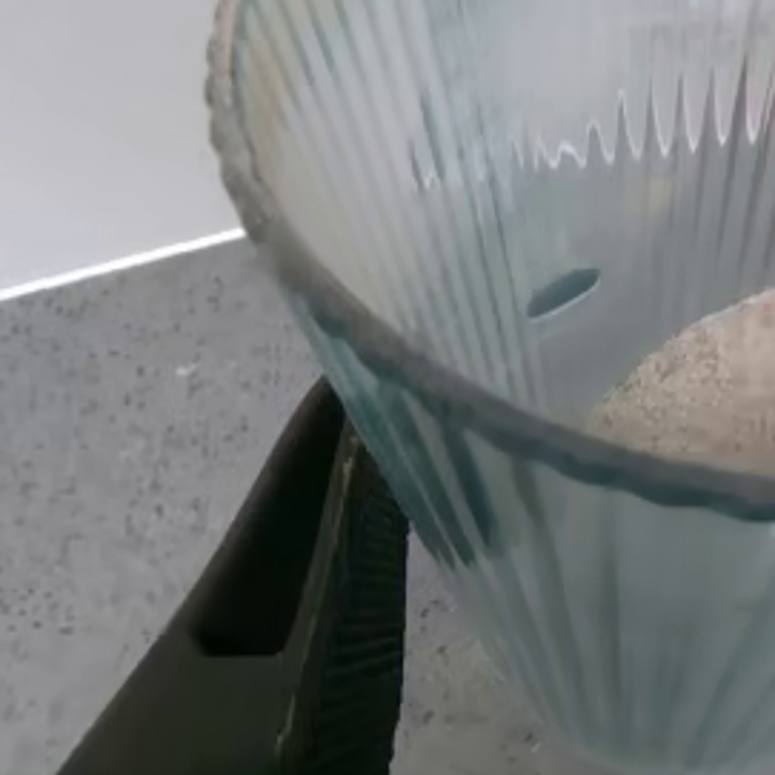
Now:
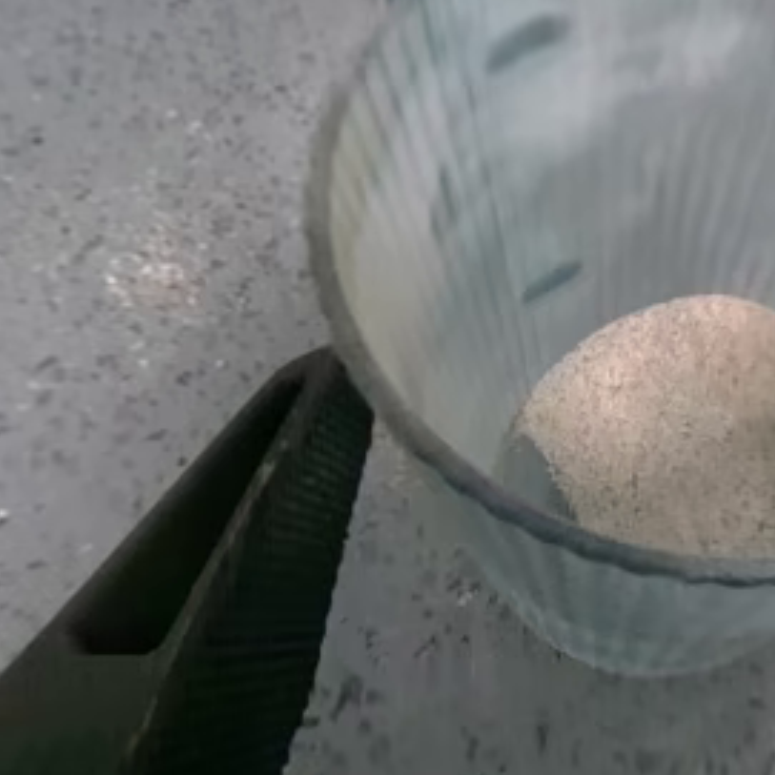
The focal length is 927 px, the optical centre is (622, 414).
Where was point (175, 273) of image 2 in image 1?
hidden
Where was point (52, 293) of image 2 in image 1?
hidden
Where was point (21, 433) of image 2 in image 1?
hidden
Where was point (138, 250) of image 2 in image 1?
hidden
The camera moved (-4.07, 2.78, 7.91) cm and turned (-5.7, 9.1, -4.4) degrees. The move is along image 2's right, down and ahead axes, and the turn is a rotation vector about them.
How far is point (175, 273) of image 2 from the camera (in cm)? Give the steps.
Match in image 1: hidden, so can't triangulate
Depth by eye: about 20.9 cm
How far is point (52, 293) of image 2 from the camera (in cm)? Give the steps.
Match in image 1: hidden, so can't triangulate
Depth by eye: about 20.5 cm
